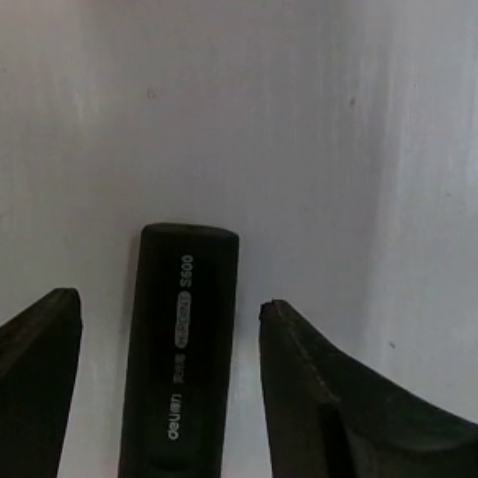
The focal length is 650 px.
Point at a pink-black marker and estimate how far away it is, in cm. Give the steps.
Pixel: (180, 347)
Edge pixels: (125, 411), (224, 420)
Size in the image = √((224 − 125)² + (420 − 411)²) = 99 px
Actual size ≈ 2.6 cm
Distance from the camera = focal length × actual size ÷ size in the image = 650 × 2.6 ÷ 99 = 17.1 cm
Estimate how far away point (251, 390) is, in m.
0.175
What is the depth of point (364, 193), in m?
0.160
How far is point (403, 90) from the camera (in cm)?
15.3
